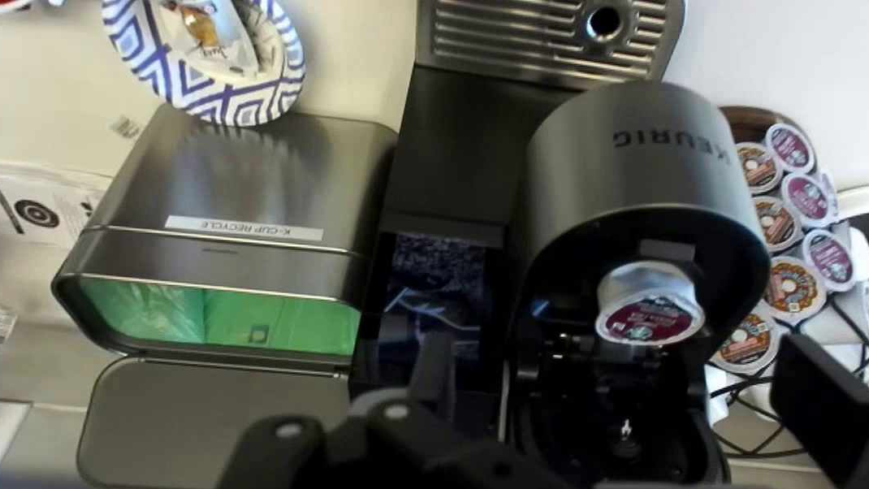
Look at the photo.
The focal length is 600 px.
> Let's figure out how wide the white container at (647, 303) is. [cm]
about 4.7 centimeters
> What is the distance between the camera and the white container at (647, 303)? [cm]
about 27.4 centimeters
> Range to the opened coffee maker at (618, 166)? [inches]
about 10.5 inches
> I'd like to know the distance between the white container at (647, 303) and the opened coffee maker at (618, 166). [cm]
about 6.4 centimeters
